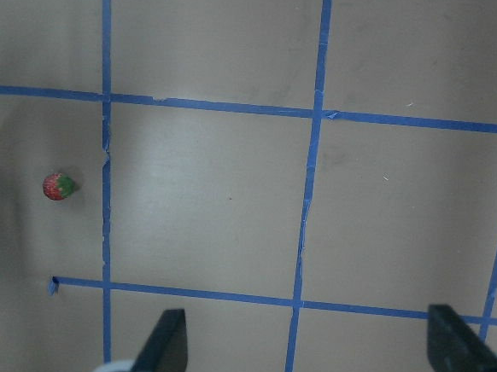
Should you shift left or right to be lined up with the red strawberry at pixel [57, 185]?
left

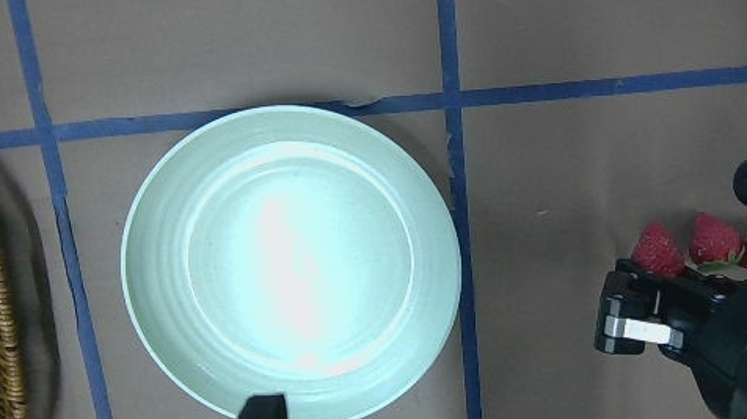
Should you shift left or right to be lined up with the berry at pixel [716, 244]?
right

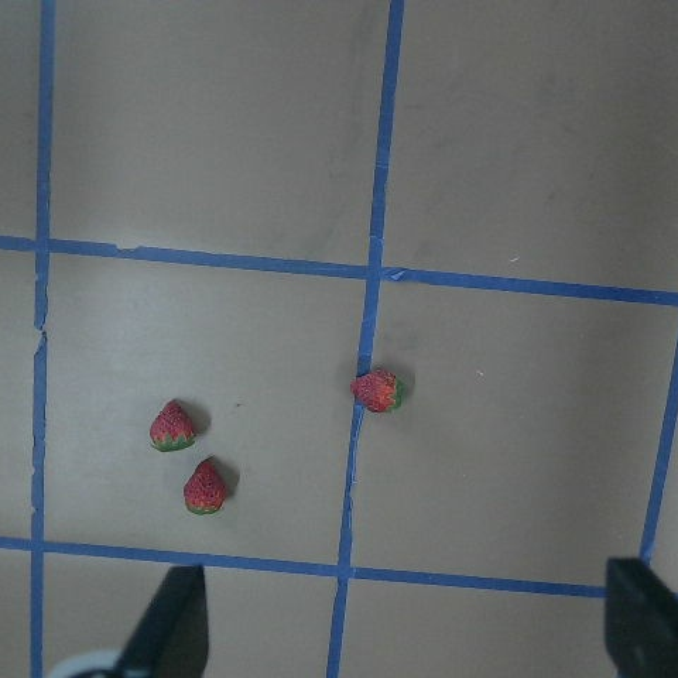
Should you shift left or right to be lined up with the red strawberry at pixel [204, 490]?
left

